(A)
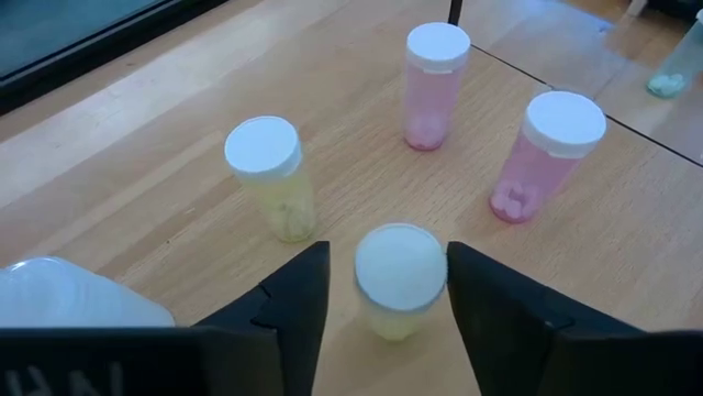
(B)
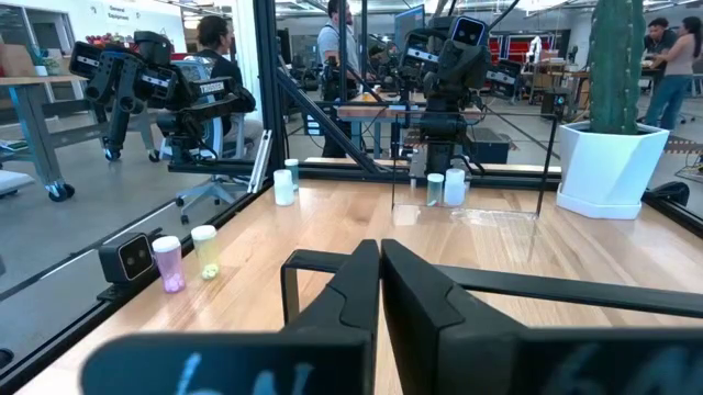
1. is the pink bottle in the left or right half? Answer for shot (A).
Right.
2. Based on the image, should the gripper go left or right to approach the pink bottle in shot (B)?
Left.
